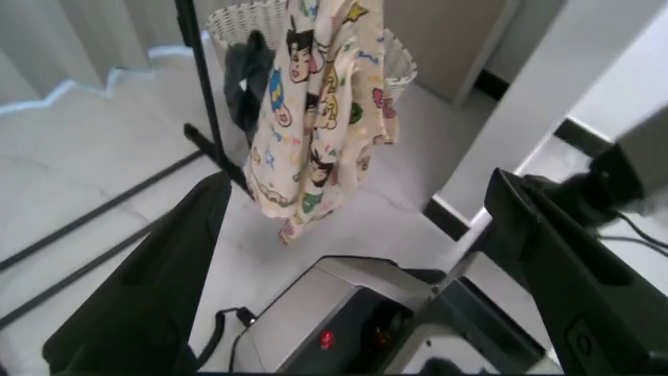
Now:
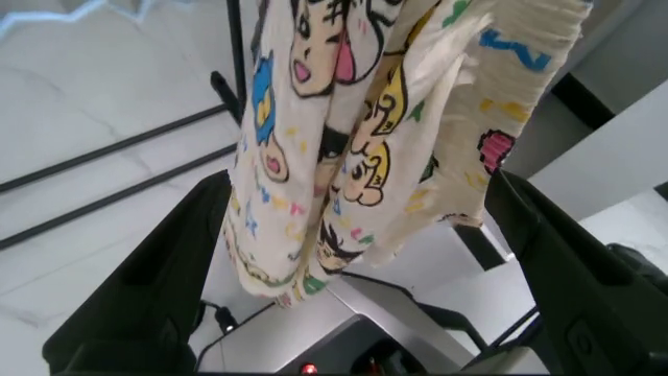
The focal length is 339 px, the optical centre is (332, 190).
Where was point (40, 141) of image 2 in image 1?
[38, 214]
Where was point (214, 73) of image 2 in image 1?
[186, 125]
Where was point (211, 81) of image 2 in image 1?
[185, 133]
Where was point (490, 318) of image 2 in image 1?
hidden
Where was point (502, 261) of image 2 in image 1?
[466, 228]
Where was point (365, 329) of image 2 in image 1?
[365, 297]
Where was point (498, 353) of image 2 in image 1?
[458, 265]
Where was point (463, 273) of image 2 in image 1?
[439, 248]
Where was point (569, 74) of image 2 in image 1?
[483, 69]
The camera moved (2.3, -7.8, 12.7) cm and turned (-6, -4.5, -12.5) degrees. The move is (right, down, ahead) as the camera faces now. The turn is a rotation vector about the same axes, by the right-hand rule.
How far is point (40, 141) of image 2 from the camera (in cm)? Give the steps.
Match in image 1: (38, 214)
Lens distortion: small
With the camera's turn undone = (38, 214) rotated by (6, 4.5, 12.5) degrees = (85, 120)
Disparity in x = 85 - 40 = 45 px
Pixels from centre = 85 - 332 = -247 px
Depth = (focal length × move right - pixels from centre × move ahead) / disparity = (339 × 2.3 - (-247) × 12.7) / 45 = (779.7 - (-3136.9)) / 45 = 3916.6 / 45 = 87.0 cm
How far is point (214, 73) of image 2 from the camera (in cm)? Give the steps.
Match in image 1: (186, 125)
Lens distortion: small
With the camera's turn undone = (186, 125) rotated by (6, 4.5, 12.5) degrees = (234, 62)
Disparity in x = 234 - 214 = 20 px
Pixels from centre = 234 - 332 = -98 px
Depth = (focal length × move right - pixels from centre × move ahead) / disparity = (339 × 2.3 - (-98) × 12.7) / 20 = (779.7 - (-1244.6)) / 20 = 2024.3 / 20 = 101.2 cm
